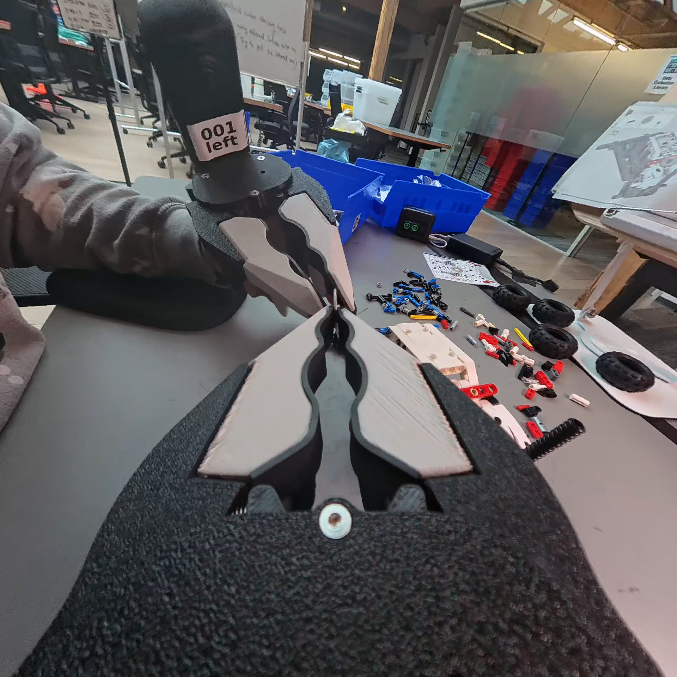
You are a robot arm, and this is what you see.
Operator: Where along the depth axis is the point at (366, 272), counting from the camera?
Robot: 46.7 centimeters
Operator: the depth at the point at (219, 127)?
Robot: 19.0 centimeters
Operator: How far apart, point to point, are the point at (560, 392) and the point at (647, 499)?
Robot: 11.4 centimeters
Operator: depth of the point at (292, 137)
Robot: 396.6 centimeters
